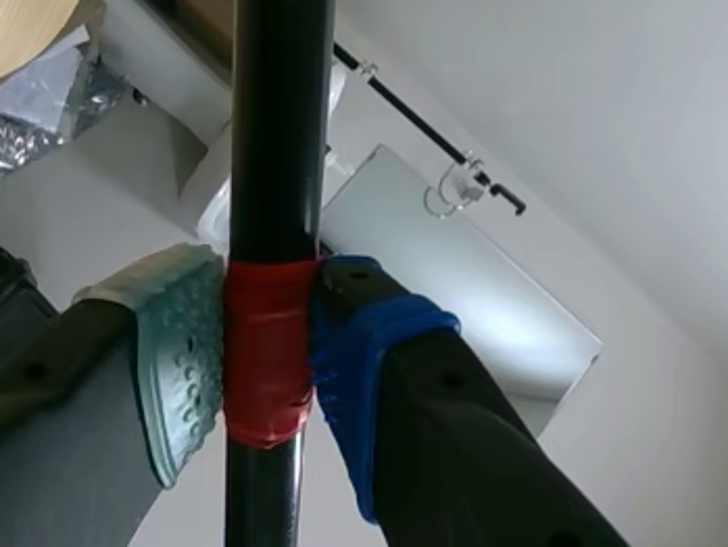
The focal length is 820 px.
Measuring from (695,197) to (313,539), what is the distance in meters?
1.392

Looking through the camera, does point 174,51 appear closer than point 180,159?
Yes

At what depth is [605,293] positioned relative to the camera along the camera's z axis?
2.536 meters

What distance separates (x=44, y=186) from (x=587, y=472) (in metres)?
1.787

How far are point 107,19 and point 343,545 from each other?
1588 mm

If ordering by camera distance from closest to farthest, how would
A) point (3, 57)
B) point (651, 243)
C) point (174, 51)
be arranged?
point (3, 57) → point (174, 51) → point (651, 243)

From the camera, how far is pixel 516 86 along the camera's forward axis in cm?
211.1

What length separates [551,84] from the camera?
6.536ft

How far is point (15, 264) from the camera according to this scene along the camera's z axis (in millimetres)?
1953

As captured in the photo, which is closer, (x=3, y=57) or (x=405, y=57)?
(x=3, y=57)

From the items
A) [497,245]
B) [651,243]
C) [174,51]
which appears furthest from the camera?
[497,245]

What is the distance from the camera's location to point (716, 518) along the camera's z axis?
249.1cm

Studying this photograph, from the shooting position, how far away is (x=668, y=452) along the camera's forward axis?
249.8cm

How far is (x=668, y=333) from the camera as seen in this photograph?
2.551m

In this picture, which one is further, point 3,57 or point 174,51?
point 174,51

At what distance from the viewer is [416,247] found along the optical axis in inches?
98.36

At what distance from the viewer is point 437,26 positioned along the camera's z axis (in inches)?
83.87

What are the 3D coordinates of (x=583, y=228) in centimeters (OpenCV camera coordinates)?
(65.8, -13.6, 247.4)

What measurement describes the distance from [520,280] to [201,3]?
48.59 inches

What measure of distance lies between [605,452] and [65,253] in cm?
168.2

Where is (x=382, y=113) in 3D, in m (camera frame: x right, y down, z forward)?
(0.055, -0.481, 2.455)

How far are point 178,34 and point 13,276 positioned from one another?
78.5 cm

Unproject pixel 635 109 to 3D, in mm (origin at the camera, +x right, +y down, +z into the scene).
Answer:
(613, -371, 1852)
